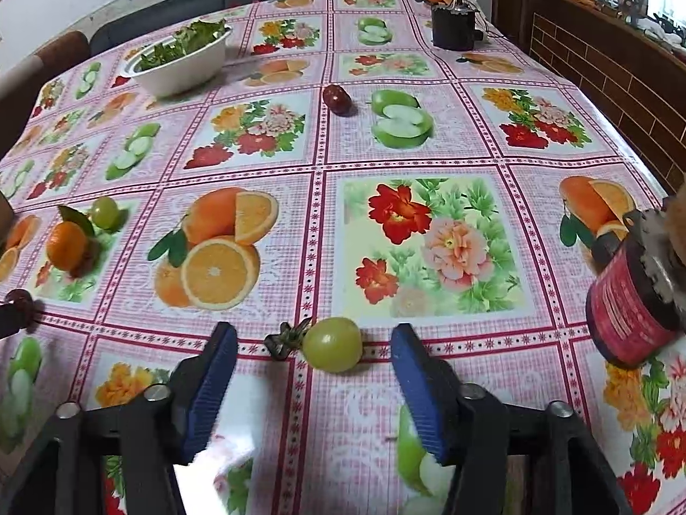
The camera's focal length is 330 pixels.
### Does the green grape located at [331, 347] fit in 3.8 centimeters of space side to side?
yep

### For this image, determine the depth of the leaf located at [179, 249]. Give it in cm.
about 18.3 centimeters

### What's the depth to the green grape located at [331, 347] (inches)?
about 4.6 inches

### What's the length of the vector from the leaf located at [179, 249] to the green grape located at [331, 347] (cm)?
about 11.5 centimeters

